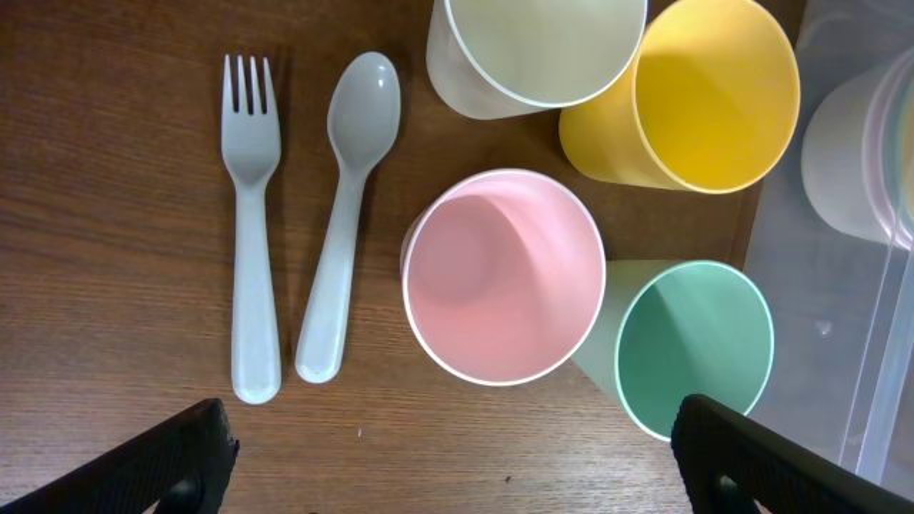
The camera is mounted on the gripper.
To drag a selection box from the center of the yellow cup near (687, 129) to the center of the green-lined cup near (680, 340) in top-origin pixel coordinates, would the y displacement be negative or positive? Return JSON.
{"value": "positive"}
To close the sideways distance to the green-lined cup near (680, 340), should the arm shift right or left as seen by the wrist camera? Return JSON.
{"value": "right"}
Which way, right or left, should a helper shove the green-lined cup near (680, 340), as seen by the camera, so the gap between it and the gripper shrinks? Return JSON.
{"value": "left"}
